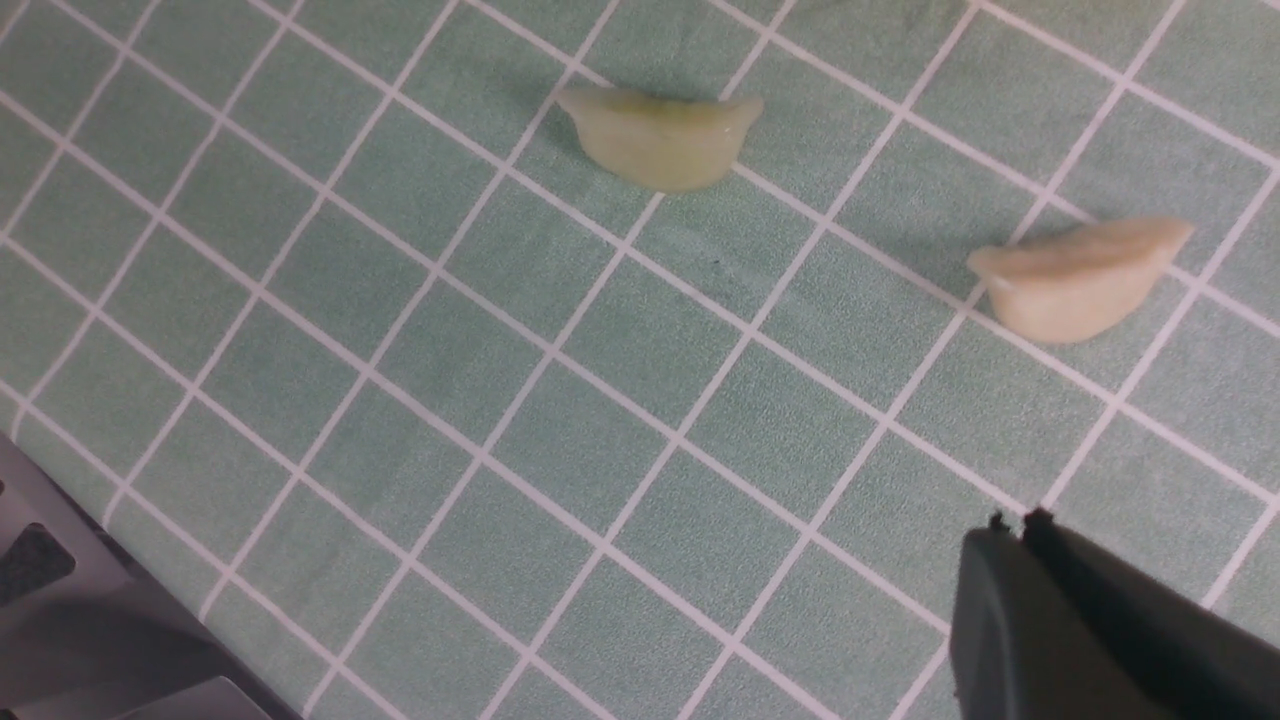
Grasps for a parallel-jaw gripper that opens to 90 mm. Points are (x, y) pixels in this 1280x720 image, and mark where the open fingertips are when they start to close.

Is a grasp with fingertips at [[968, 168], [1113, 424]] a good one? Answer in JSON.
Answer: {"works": true}

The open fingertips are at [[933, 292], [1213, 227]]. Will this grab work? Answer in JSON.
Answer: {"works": true}

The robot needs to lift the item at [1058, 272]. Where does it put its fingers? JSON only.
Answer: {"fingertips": [[929, 317], [1229, 233]]}

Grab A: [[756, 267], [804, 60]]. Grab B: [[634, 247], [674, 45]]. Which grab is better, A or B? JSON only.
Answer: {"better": "B", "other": "slips"}

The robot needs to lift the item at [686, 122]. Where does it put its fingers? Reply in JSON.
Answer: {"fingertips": [[655, 226], [676, 66]]}

